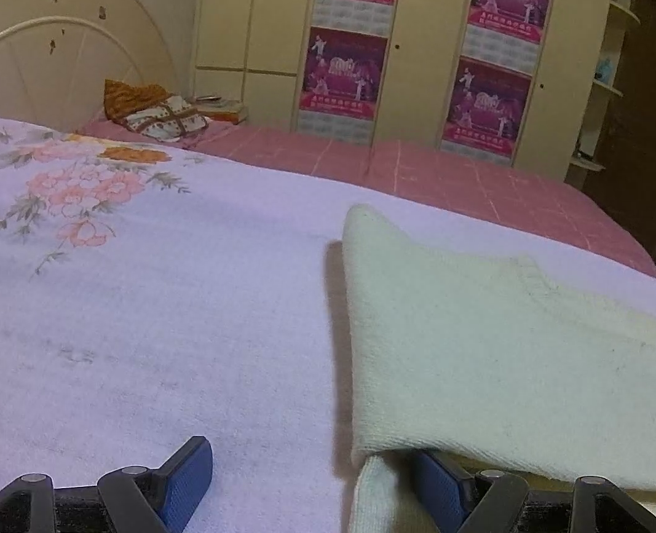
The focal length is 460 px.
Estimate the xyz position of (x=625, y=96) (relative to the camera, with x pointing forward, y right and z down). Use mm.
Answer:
(2439, 1924, -1203)

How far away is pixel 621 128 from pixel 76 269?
10.698ft

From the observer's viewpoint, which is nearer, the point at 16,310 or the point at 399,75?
the point at 16,310

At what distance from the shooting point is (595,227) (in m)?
1.51

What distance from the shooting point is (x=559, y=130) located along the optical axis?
7.434ft

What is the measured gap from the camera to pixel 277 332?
0.20 metres

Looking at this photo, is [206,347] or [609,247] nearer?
[206,347]

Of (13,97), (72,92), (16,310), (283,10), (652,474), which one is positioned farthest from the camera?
(283,10)

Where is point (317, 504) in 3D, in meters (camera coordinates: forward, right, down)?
(0.131, -0.003, 0.073)

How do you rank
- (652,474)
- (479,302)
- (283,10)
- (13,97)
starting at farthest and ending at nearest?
1. (283,10)
2. (13,97)
3. (479,302)
4. (652,474)

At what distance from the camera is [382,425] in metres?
0.14

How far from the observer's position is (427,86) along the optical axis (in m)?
2.24

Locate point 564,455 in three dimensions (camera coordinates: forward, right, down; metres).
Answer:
(0.143, 0.088, 0.065)

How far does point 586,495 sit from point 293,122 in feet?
8.05

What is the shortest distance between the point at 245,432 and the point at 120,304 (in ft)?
0.30

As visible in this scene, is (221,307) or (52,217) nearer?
(221,307)

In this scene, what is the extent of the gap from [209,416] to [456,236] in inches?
9.40

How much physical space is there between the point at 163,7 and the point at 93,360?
6.876 feet

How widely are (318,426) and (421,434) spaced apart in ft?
0.13

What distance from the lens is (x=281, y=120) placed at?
2378mm

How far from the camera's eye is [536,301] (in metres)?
0.26

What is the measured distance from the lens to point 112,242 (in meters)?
0.24

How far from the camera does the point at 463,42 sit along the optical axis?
2.12 m
